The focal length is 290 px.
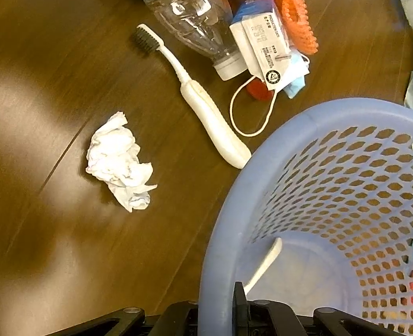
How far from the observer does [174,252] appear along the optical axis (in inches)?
9.05

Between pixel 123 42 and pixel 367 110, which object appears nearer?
pixel 367 110

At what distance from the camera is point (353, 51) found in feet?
1.265

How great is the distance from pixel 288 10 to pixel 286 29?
0.018 m

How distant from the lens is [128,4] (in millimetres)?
208

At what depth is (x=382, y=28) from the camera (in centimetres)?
45.8

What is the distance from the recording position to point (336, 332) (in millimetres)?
62

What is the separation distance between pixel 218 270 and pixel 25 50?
203 mm

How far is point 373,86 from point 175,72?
0.363 metres

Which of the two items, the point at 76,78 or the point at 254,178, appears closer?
the point at 254,178

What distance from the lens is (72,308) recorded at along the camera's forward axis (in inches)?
7.19

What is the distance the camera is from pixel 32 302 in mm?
168

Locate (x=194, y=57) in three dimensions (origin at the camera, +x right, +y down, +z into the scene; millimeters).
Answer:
(-10, -96, 238)

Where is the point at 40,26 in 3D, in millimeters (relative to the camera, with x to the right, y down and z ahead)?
(-125, -115, 174)

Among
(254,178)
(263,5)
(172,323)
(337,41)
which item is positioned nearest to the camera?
(172,323)

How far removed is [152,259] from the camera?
220 mm

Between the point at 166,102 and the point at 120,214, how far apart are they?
94 millimetres

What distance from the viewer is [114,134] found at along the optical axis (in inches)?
7.29

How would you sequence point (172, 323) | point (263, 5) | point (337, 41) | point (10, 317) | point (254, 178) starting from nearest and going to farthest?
point (172, 323) < point (254, 178) < point (10, 317) < point (263, 5) < point (337, 41)

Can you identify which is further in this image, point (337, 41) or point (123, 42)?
point (337, 41)

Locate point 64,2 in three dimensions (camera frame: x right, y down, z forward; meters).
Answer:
(-0.112, -0.138, 0.182)

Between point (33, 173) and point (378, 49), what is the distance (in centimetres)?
56.0

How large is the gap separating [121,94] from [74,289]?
15.1cm
